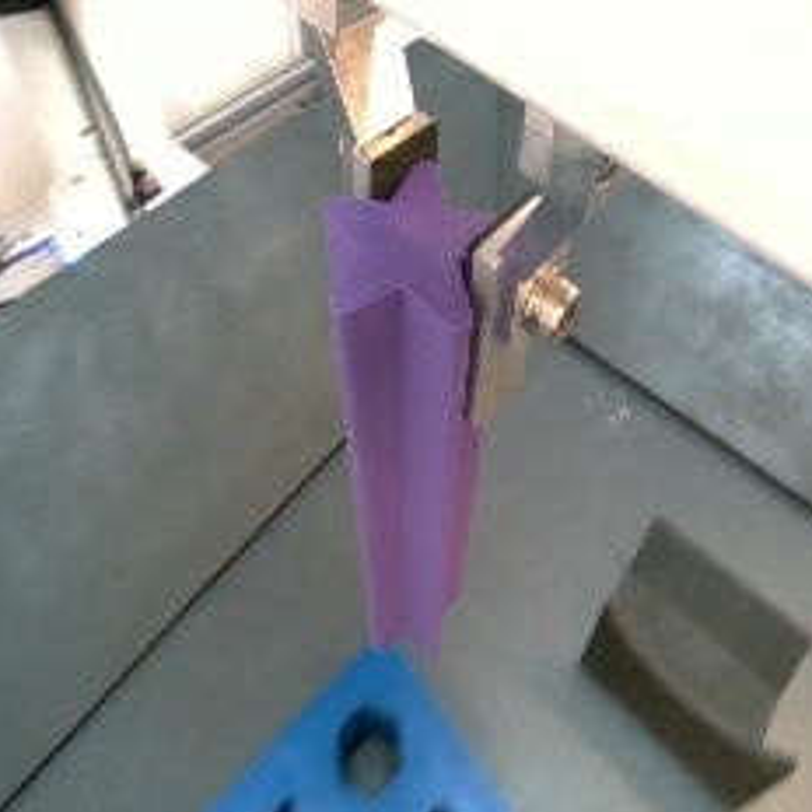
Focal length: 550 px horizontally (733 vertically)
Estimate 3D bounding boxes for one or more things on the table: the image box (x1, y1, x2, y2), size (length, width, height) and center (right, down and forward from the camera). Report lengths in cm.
1. dark gray curved block: [581, 518, 812, 805]; [11.7, 10.8, 6.5]; [20.6, 13.3, 37.4] cm

